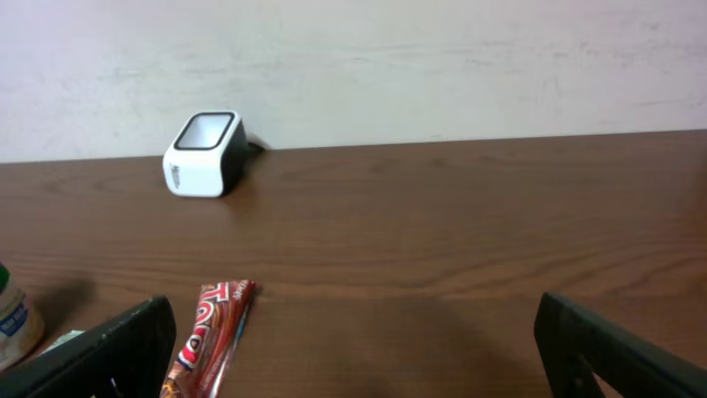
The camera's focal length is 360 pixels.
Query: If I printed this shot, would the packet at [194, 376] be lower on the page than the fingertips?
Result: Yes.
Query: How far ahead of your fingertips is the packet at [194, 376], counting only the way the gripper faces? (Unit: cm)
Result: Approx. 10.5 centimeters.
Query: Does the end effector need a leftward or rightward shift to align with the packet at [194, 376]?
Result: Left.
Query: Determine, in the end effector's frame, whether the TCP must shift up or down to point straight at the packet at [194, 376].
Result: Down.
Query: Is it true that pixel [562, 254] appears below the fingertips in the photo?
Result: No.
